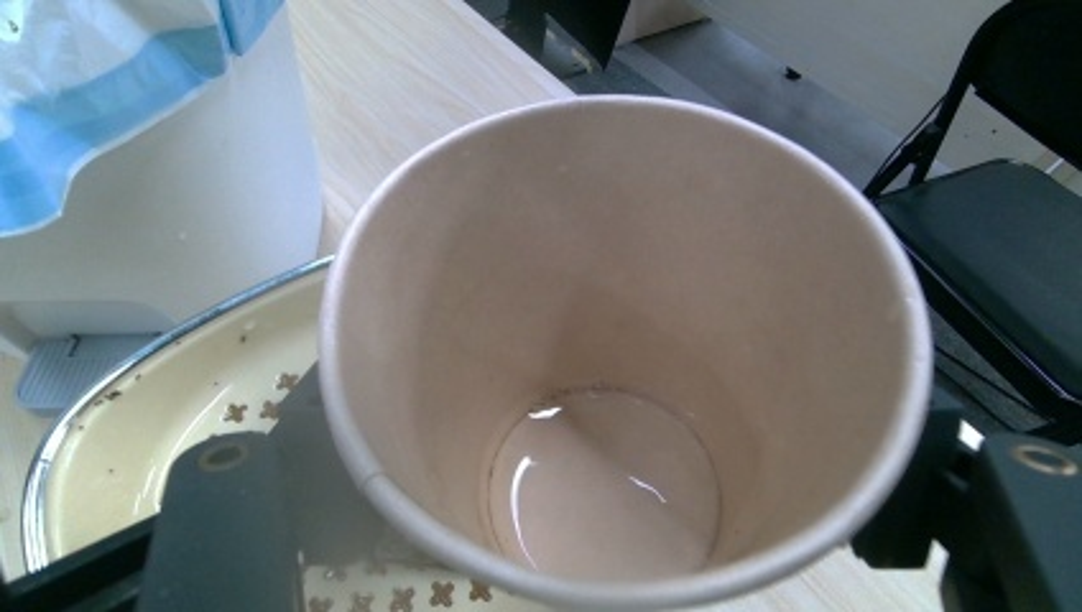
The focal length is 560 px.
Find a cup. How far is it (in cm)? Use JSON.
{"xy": [626, 345], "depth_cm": 14.7}
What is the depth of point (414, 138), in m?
0.437
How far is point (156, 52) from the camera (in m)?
0.166
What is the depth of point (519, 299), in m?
0.124
